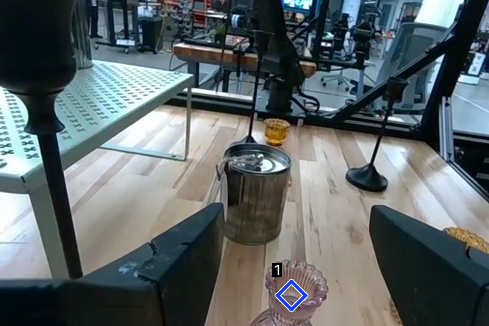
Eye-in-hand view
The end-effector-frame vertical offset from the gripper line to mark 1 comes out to 9 cm down.
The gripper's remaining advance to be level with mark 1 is 7 cm.
